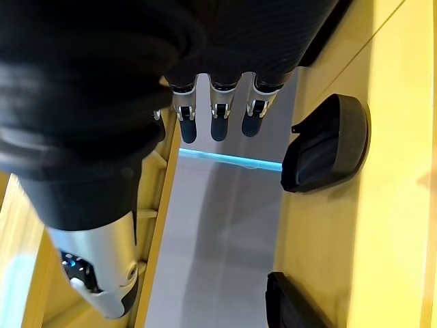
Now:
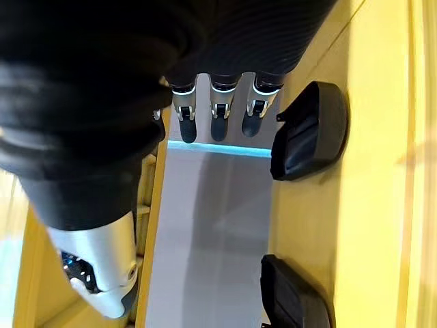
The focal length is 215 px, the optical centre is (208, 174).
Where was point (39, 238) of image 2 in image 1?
hidden
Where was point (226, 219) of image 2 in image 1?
[231, 230]
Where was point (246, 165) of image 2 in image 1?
[255, 177]
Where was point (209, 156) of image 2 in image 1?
[218, 166]
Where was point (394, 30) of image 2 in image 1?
[419, 46]
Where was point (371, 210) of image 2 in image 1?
[393, 224]
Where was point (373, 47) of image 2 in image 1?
[397, 62]
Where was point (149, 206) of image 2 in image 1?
[156, 210]
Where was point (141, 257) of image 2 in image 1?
[144, 263]
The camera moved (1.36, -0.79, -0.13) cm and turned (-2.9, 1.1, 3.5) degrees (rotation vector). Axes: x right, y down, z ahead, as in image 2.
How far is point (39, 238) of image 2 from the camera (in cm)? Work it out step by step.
In image 1: hidden, so can't triangulate
Depth ≈ 19.3 cm
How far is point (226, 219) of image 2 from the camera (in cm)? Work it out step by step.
In image 1: (231, 230)
Lens distortion: small
Corrected for the turn = (231, 230) rotated by (2.9, -1.1, -3.5) degrees = (230, 217)
Parallax in x = 230 - 226 = 4 px, too small to triangulate
Depth ≈ 83.1 cm
